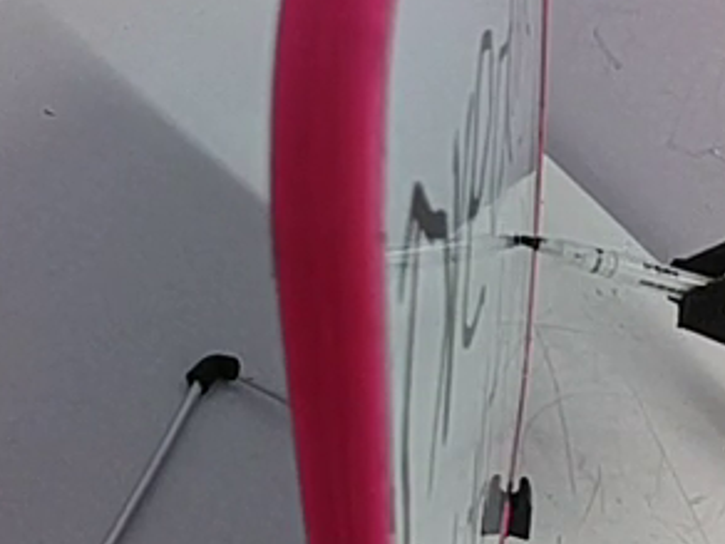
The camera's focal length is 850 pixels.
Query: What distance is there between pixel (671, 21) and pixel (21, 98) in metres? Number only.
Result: 0.573
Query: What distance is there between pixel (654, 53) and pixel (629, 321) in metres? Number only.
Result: 0.265
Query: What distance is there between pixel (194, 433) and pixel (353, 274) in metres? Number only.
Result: 0.304
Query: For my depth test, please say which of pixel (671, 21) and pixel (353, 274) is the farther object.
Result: pixel (671, 21)
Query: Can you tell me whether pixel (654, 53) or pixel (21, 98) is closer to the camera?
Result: pixel (21, 98)
